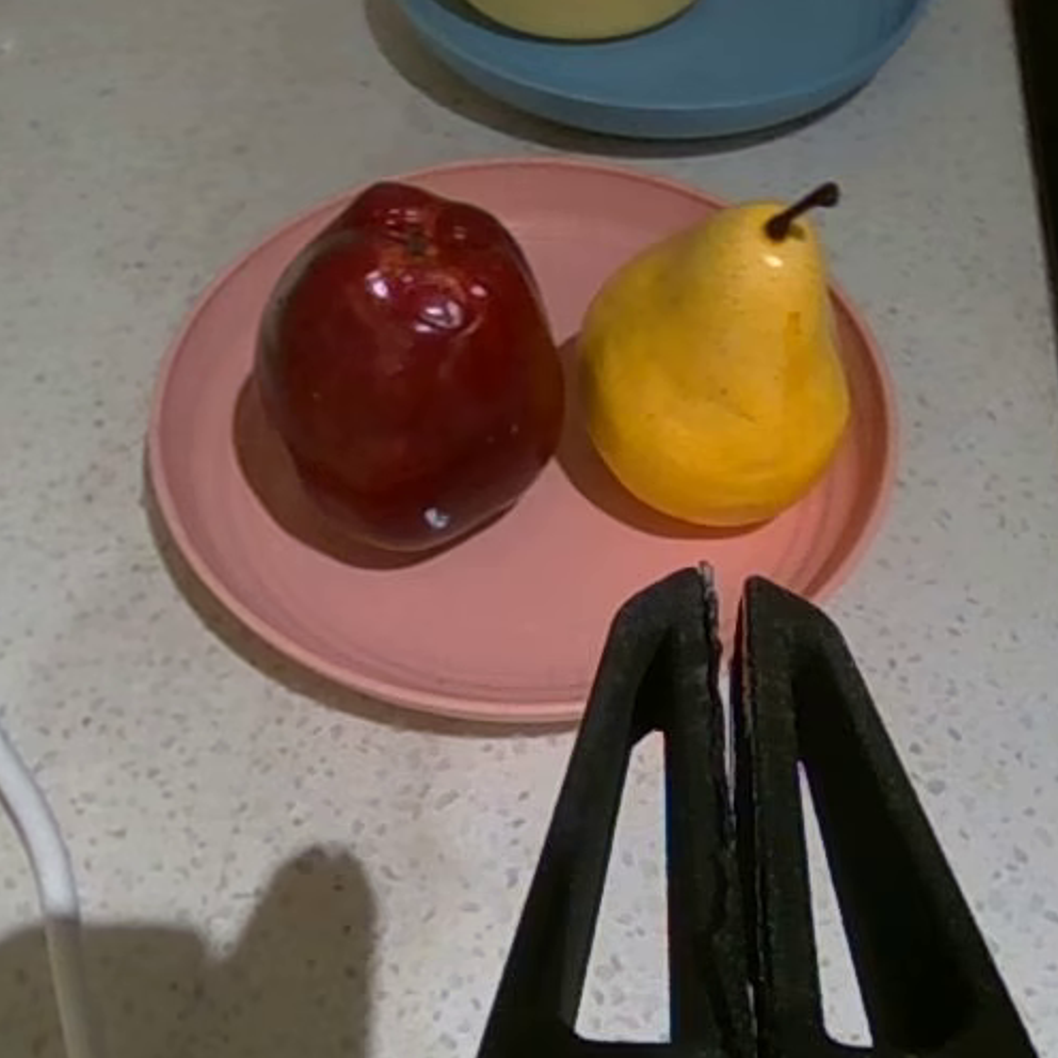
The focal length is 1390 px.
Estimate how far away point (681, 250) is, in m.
0.320
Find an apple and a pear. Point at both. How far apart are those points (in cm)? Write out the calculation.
Apple: pixel (412, 395), depth: about 31.0 cm
Pear: pixel (707, 335), depth: about 31.7 cm
Difference in the image plane: about 6.8 cm
Depth difference = 31.7 - 31.0 = 0.7 cm
Distance = sqrt(difference in the image plane^2 + depth difference^2) = sqrt(6.8^2 + 0.7^2) = 6.8 cm
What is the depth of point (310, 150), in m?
0.435
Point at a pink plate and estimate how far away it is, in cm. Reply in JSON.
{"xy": [459, 630], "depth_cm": 34.0}
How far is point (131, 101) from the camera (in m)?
0.444
